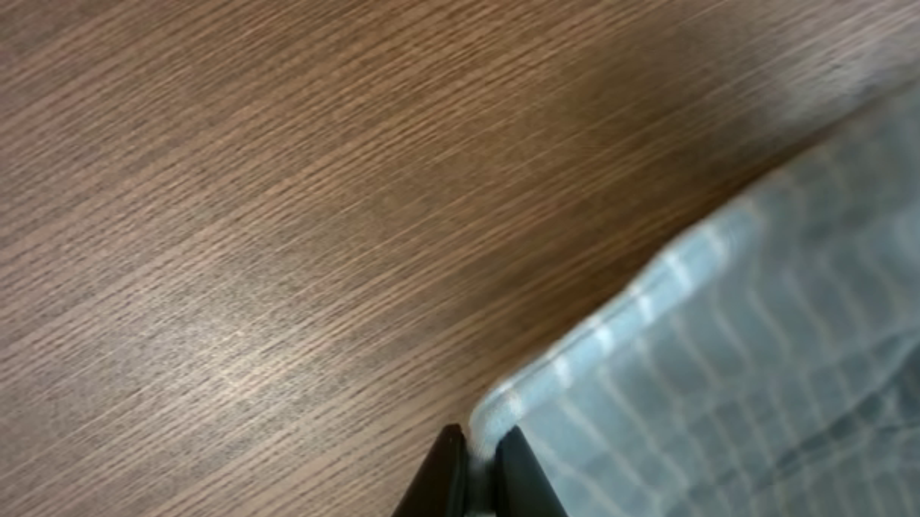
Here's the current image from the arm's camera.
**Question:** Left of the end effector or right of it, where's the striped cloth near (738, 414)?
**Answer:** Easy: right.

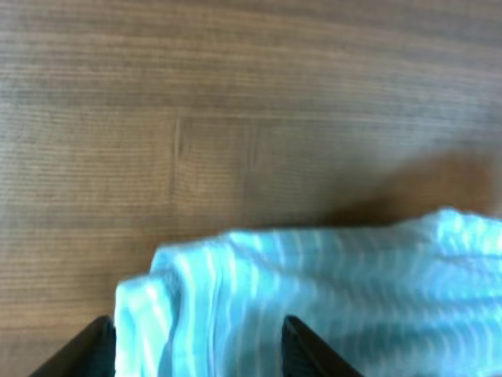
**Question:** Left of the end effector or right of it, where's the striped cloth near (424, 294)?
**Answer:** Easy: right.

